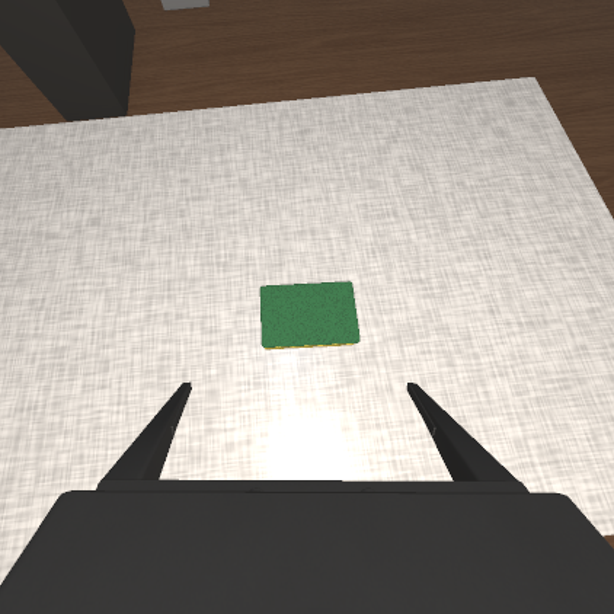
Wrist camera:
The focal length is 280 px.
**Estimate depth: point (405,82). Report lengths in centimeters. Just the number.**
118

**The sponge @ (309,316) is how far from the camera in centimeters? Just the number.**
27

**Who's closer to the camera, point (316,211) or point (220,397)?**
point (220,397)

